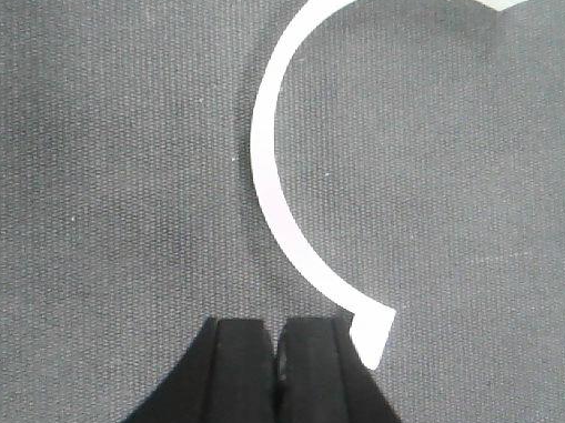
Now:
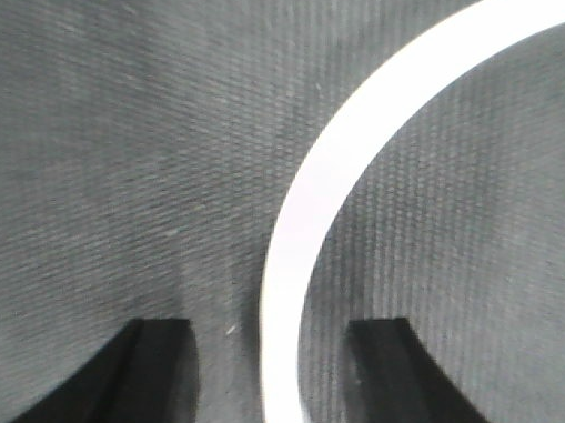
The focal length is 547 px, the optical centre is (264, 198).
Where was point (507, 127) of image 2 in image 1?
[376, 29]
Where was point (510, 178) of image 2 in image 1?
[381, 55]
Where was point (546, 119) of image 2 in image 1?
[395, 25]
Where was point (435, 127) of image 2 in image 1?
[341, 28]
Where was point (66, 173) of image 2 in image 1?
[152, 46]
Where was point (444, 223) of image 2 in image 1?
[350, 78]
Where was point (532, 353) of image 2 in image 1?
[405, 153]
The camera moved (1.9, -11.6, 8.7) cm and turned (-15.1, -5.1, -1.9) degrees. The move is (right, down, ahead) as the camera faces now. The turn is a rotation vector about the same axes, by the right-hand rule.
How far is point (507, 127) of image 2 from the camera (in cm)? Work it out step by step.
In image 1: (376, 29)
Lens distortion: small
Without the rotation = (376, 29) rotated by (15.1, 5.1, 1.9) degrees = (456, -149)
Disparity in y = -149 - 127 = -276 px
Pixels from centre = -149 - 198 = -347 px
Depth = (focal length · move down - pixels from centre · move ahead) / disparity = (547 · (-11.6) - (-347) · 8.7) / (-276) = (-6345.2 - (-3018.9)) / (-276) = -3326.3 / (-276) = 12.1 cm
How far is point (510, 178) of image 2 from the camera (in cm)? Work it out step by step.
In image 1: (381, 55)
Lens distortion: small
Without the rotation = (381, 55) rotated by (15.1, 5.1, 1.9) degrees = (458, -115)
Disparity in y = -115 - 178 = -293 px
Pixels from centre = -115 - 198 = -313 px
Depth = (focal length · move down - pixels from centre · move ahead) / disparity = (547 · (-11.6) - (-313) · 8.7) / (-293) = (-6345.2 - (-2723.1)) / (-293) = -3622.1 / (-293) = 12.4 cm
